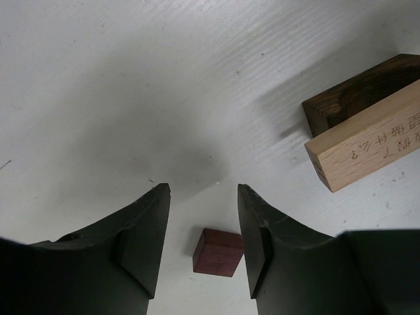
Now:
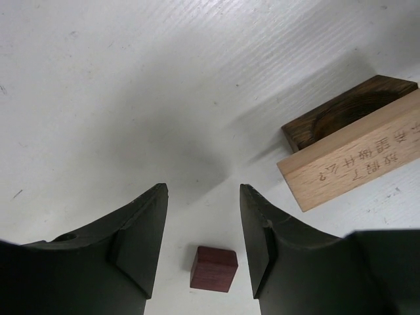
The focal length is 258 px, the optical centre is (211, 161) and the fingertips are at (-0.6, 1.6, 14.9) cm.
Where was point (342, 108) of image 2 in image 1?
[368, 84]
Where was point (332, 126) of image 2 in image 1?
[355, 102]
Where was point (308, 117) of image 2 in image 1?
[331, 92]
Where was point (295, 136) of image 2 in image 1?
[322, 109]
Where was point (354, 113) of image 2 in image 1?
[377, 90]
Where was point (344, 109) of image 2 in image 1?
[370, 85]
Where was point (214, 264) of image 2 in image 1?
[221, 246]
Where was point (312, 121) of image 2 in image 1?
[337, 96]
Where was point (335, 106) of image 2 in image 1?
[360, 82]
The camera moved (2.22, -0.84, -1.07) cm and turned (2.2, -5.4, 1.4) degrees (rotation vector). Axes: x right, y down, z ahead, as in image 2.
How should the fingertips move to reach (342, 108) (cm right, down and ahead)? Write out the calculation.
In image 1: (368, 84)
Lens distortion: small
With the camera's turn undone = (368, 84) rotated by (-2.2, 5.4, -1.4) degrees = (399, 86)
Parallax in x = 399 − 342 = 57 px
Pixels from centre = 399 − 211 = 188 px
Depth = (focal length × move right − pixels from centre × move ahead) ÷ parallax = (258 × 2.22 − 188 × (-1.07)) ÷ 57 = (572.76 − (-201.16)) ÷ 57 = 773.92 ÷ 57 = 13.6 cm
Right of the camera = (x − centre x) × depth ÷ focal length = (342 − 211) × 13.6 ÷ 258 = 6.9 cm
Down from the camera = (y − centre y) × depth ÷ focal length = (108 − 161) × 13.6 ÷ 258 = -2.8 cm
Offset = (right, down, depth) − fingertips = (6.9, -2.8, 13.6) − (-0.6, 1.6, 14.9) = (7.5, -4.4, -1.3) cm
Between the fingers? no
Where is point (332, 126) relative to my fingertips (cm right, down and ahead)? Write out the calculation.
In image 1: (355, 102)
Lens distortion: small
With the camera's turn undone = (355, 102) rotated by (-2.2, 5.4, -1.4) degrees = (386, 105)
Parallax in x = 386 − 332 = 54 px
Pixels from centre = 386 − 211 = 175 px
Depth = (focal length × move right − pixels from centre × move ahead) ÷ parallax = (258 × 2.22 − 175 × (-1.07)) ÷ 54 = (572.76 − (-187.25)) ÷ 54 = 760.01 ÷ 54 = 14.1 cm
Right of the camera = (x − centre x) × depth ÷ focal length = (332 − 211) × 14.1 ÷ 258 = 6.6 cm
Down from the camera = (y − centre y) × depth ÷ focal length = (126 − 161) × 14.1 ÷ 258 = -1.9 cm
Offset = (right, down, depth) − fingertips = (6.6, -1.9, 14.1) − (-0.6, 1.6, 14.9) = (7.2, -3.5, -0.8) cm
Between the fingers? no
